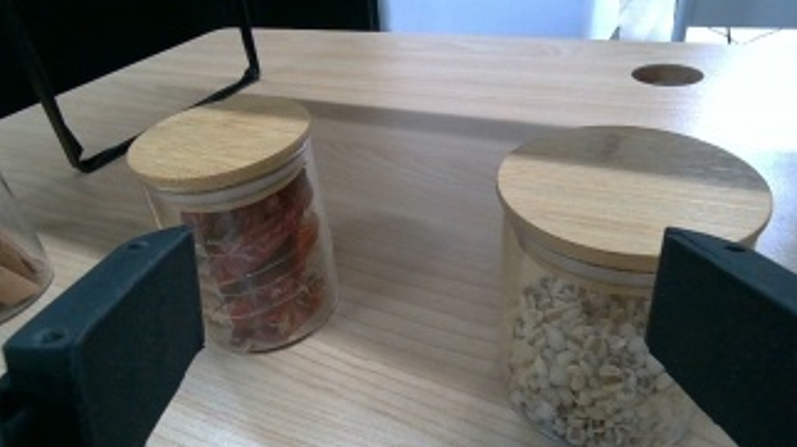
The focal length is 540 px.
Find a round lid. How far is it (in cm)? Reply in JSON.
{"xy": [598, 183], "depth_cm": 14.5}
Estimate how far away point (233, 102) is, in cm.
22.2
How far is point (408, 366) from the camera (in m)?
0.206
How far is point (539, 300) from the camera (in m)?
0.151
